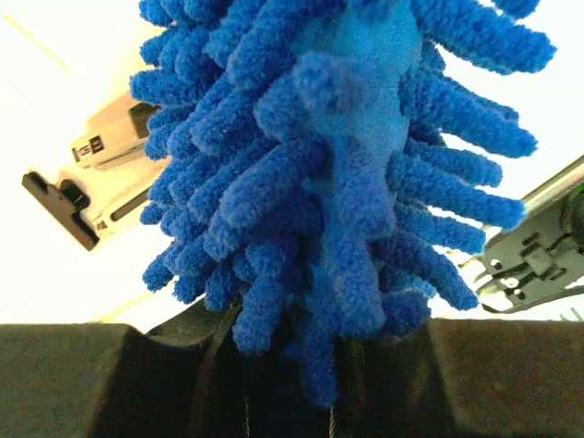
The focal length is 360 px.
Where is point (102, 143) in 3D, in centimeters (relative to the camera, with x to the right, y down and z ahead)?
(-16.6, -6.6, 31.6)

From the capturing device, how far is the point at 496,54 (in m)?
0.065

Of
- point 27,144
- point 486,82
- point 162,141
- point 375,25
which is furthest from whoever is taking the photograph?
point 27,144

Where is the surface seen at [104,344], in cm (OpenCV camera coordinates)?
(-1.7, 1.1, 3.3)

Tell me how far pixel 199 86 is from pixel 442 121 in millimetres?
55

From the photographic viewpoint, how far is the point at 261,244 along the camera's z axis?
74mm

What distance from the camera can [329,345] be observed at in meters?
0.075

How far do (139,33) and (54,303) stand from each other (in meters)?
0.303

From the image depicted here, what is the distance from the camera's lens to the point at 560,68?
0.961 ft

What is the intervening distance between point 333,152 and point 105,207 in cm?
35.7

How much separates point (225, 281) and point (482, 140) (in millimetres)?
64

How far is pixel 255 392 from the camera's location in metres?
0.085

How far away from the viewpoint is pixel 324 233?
0.242ft

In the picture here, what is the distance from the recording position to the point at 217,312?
0.084m

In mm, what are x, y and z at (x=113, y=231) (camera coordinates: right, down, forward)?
(-181, 13, 367)

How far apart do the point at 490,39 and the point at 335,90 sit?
3.0 cm

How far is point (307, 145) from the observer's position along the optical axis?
0.227 feet

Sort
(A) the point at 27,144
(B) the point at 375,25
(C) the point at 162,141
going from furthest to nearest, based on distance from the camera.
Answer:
(A) the point at 27,144, (C) the point at 162,141, (B) the point at 375,25

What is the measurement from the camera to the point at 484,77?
0.301 meters

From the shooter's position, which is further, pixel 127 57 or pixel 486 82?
pixel 127 57

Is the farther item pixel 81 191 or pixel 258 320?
pixel 81 191

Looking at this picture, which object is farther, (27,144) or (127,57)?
(27,144)

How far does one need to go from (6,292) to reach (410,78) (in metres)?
0.499
